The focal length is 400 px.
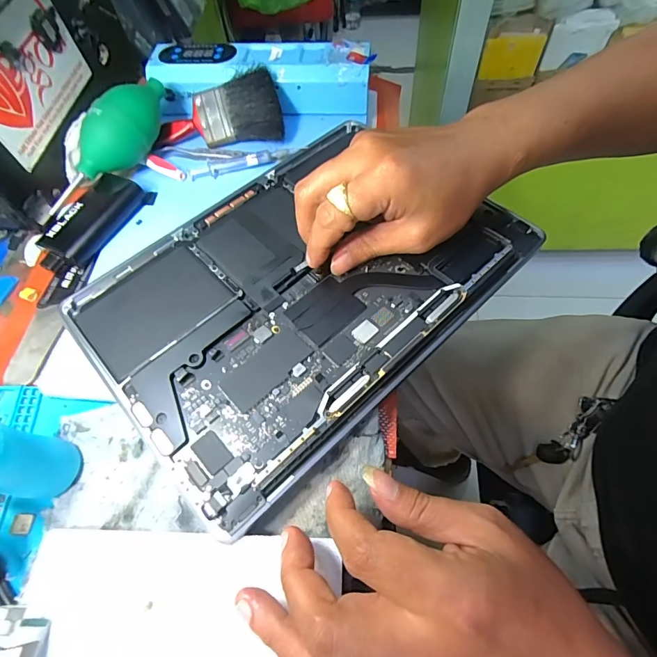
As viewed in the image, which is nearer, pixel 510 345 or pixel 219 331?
pixel 219 331

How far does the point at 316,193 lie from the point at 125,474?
210mm

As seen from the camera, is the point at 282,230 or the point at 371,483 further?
the point at 282,230

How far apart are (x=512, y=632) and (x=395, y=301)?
184 mm

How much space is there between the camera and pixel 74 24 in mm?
355

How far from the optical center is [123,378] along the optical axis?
26.1 centimetres

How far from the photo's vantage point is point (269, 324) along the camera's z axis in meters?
0.273

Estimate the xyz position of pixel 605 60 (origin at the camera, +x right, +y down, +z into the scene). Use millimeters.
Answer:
(188, -182, 275)

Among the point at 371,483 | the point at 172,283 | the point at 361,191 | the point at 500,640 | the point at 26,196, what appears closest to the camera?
the point at 500,640

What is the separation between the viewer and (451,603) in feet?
0.519

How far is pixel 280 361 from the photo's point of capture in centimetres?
26.0

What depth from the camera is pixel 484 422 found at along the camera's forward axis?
1.665 feet

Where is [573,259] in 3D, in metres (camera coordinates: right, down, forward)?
(0.760, -0.215, 1.254)

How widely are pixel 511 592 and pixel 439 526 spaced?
4.1cm

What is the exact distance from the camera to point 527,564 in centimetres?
18.3

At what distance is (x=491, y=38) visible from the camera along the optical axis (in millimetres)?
733

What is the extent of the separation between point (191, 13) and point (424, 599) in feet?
2.608

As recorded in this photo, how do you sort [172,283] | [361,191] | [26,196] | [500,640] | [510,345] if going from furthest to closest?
[510,345] > [26,196] > [172,283] > [361,191] > [500,640]

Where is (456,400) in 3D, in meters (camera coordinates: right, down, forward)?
(0.165, 0.092, 0.519)

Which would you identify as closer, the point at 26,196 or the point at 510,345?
the point at 26,196

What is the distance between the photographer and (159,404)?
249mm

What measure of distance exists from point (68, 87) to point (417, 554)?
455 mm

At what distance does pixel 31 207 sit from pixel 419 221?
313 millimetres
